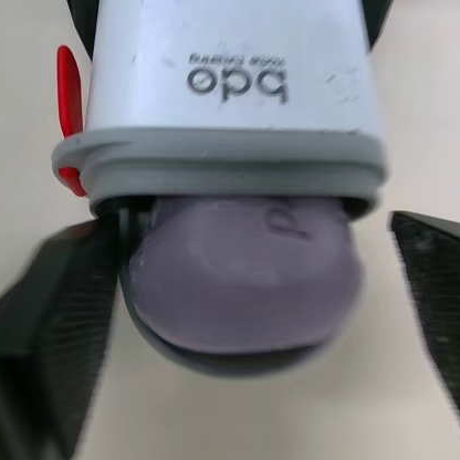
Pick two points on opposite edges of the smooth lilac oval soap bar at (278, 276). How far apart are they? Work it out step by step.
Actual size ≈ 4.4 cm
Opposite edges: (130, 275), (359, 277)
Size in the image = √((359 - 130)² + (277 - 275)²) = 229 px
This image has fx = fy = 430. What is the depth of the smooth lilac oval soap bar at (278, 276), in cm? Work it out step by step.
Depth = focal length × actual size / size in the image = 430 × 4.4 / 229 = 8.3 cm
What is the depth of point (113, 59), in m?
0.085
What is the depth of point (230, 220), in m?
0.080
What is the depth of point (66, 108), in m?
0.091
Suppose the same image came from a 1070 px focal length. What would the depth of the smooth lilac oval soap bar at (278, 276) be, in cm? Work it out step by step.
Depth = focal length × actual size / size in the image = 1070 × 4.4 / 229 = 20.6 cm
